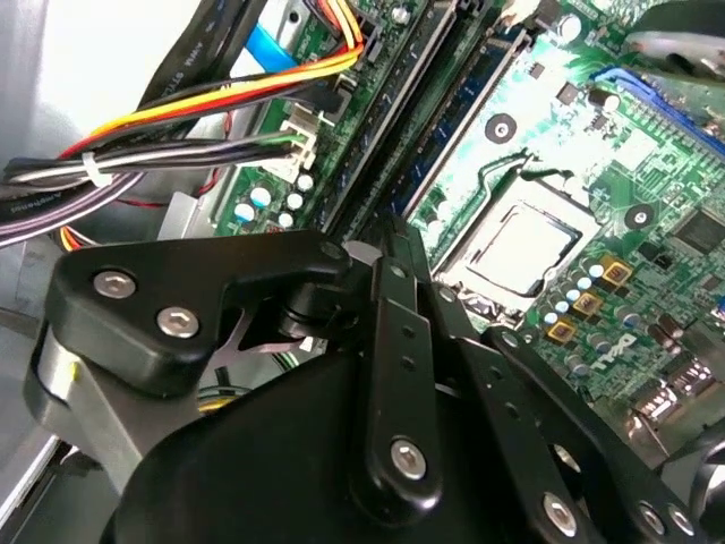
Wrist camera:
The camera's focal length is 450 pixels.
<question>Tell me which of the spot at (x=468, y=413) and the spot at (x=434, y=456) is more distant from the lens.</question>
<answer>The spot at (x=468, y=413).</answer>
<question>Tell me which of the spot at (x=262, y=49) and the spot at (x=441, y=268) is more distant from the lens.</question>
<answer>The spot at (x=441, y=268).</answer>
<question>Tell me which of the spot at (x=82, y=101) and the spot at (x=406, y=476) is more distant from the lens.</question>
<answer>The spot at (x=82, y=101).</answer>
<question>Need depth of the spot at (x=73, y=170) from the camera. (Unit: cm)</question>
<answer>12cm.</answer>
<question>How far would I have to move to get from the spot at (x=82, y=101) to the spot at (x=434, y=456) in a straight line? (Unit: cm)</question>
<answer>19cm.</answer>
